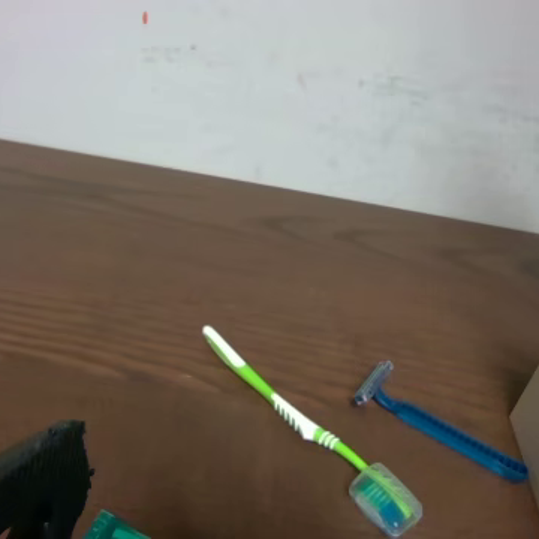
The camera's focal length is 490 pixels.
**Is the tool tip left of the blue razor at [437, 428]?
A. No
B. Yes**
B

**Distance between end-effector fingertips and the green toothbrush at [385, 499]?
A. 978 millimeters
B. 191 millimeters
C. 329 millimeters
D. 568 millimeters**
B

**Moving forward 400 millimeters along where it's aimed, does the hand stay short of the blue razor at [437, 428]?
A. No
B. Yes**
A

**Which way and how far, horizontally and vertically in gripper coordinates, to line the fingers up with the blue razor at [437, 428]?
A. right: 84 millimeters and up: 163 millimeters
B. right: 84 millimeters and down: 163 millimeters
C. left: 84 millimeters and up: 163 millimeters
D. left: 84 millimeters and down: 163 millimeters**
B

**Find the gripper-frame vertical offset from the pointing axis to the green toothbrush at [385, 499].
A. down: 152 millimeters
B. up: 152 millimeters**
A

